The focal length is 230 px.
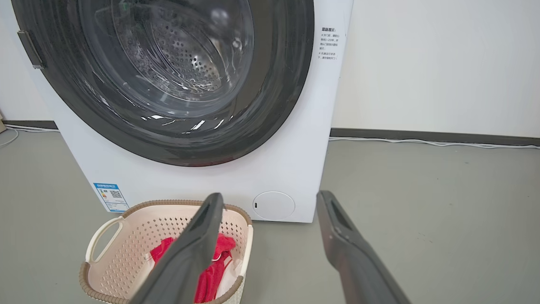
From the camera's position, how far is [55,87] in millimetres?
471

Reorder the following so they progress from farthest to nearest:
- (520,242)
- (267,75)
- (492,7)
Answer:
(492,7) > (520,242) > (267,75)

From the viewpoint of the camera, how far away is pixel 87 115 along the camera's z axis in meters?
0.501

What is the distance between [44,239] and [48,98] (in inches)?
17.22

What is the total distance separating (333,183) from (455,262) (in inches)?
14.77

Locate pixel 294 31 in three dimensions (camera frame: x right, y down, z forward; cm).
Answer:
(4.1, -19.6, 40.5)

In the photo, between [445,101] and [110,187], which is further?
[445,101]

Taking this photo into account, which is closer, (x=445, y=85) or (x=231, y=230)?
(x=231, y=230)

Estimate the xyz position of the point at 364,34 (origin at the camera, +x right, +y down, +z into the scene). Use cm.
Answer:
(30.7, -38.0, 80.9)

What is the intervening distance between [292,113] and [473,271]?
57.0cm

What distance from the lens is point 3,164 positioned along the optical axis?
0.937m

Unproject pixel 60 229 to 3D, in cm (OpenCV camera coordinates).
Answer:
(-63.8, 23.4, 66.8)

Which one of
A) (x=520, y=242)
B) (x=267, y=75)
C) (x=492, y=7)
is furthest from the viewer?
(x=492, y=7)

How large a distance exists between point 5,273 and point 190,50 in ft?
2.505

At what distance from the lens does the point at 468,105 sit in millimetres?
909

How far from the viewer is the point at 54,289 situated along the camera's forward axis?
51.8cm

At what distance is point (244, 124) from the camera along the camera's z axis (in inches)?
19.45

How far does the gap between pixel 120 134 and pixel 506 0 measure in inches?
45.09

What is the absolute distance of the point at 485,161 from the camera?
83.9 cm

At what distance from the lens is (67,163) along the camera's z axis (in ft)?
3.048

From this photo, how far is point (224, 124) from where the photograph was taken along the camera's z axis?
1.636 ft

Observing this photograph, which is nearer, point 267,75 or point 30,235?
point 267,75

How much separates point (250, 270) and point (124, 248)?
296 mm
